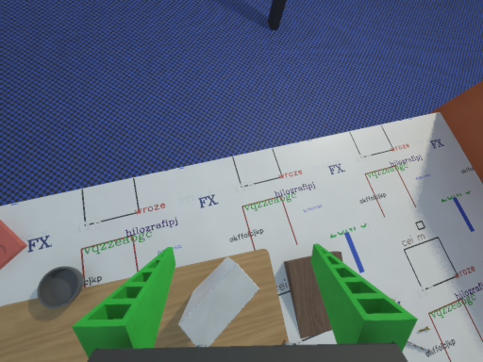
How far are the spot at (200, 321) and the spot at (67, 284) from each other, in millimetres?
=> 251
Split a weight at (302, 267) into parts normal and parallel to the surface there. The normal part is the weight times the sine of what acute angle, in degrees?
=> 77
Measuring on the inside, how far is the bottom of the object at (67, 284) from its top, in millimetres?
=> 15
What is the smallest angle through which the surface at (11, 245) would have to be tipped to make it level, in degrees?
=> 0
